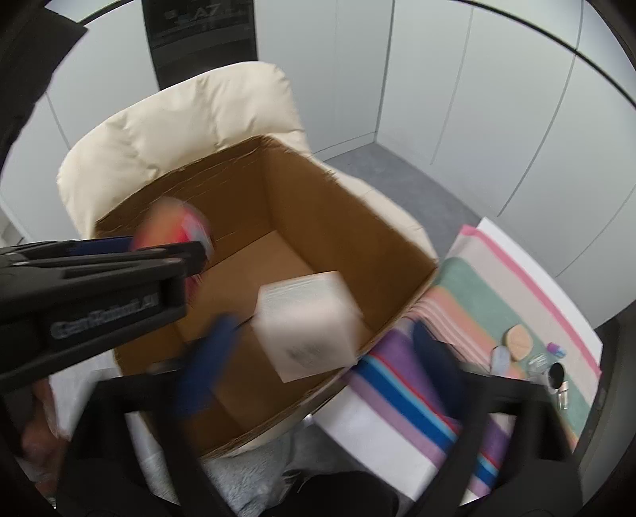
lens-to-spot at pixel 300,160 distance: 11.3 inches
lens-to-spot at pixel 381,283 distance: 11.3 inches
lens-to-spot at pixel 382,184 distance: 47.7 inches
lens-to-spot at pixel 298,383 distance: 12.7 inches
